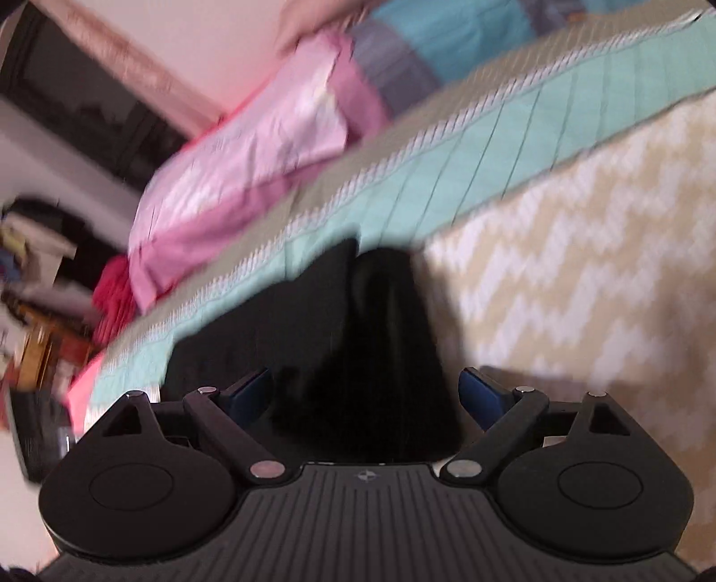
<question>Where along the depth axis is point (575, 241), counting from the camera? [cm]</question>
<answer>The depth is 12.6 cm.</answer>
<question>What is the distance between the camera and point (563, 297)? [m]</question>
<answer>Looks like 0.121 m.</answer>
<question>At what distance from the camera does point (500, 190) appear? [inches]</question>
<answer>Point (500, 190) sits about 6.4 in away.</answer>
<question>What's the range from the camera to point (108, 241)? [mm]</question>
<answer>Looks like 1687 mm.</answer>
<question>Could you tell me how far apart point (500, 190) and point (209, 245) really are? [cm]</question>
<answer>That's roughly 86.1 cm.</answer>
